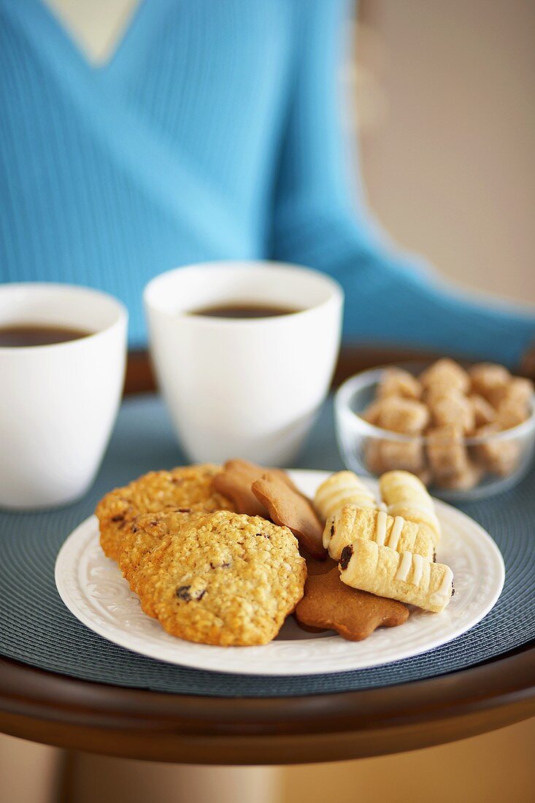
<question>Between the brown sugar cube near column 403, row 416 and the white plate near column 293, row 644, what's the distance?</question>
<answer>About 19.0 cm.</answer>
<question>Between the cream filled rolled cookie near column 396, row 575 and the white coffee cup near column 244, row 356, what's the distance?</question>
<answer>About 17.9 cm.</answer>
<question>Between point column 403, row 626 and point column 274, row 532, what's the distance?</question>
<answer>About 6.5 cm.</answer>
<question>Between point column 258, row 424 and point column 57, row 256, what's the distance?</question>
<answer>About 30.6 cm.</answer>
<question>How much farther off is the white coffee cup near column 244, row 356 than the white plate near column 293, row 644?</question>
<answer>About 14.7 cm.</answer>
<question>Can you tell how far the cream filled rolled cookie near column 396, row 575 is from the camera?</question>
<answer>About 52.8 cm.</answer>
